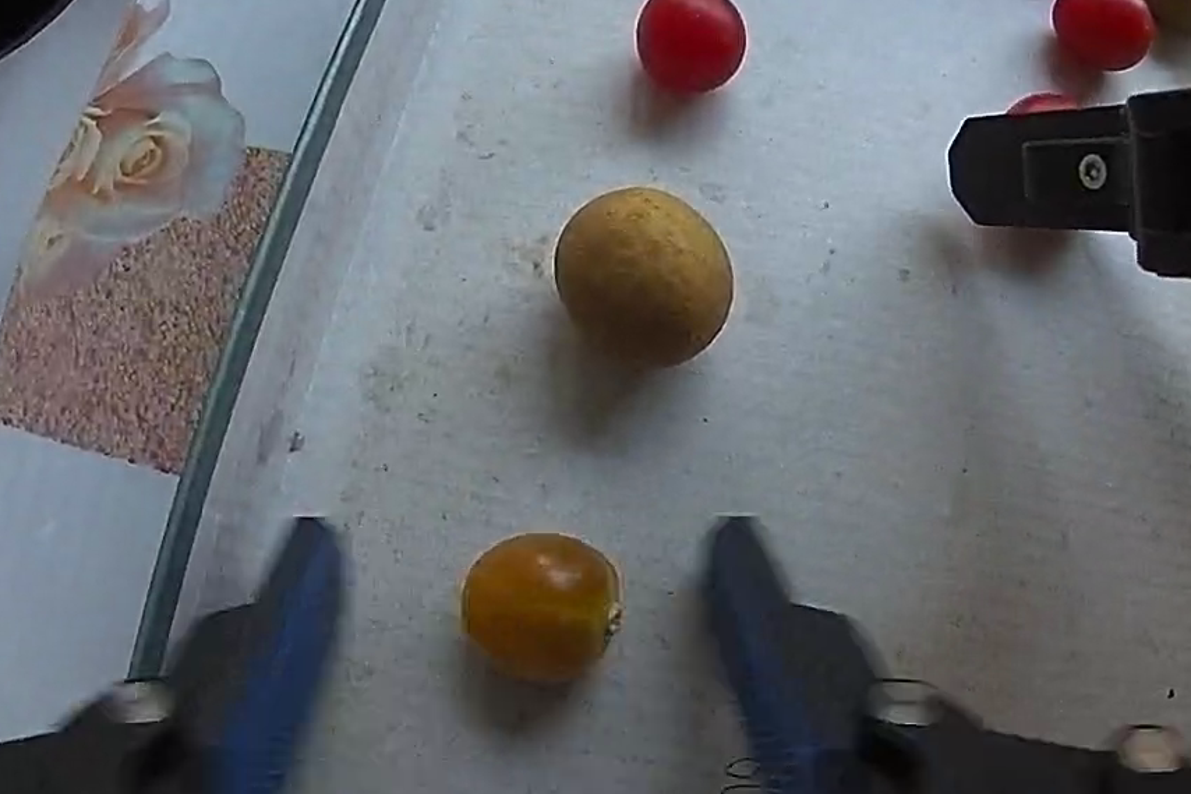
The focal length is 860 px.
[request] Working up from the photo's lower edge, would the round tan fruit seen at 645,274 be met later than the small orange tomato seen at 539,606?
[reply] yes
[request] Suppose the planner flips the frame vertically. Which side, left or right, holds the white tray seen at 1004,479?
[reply] right
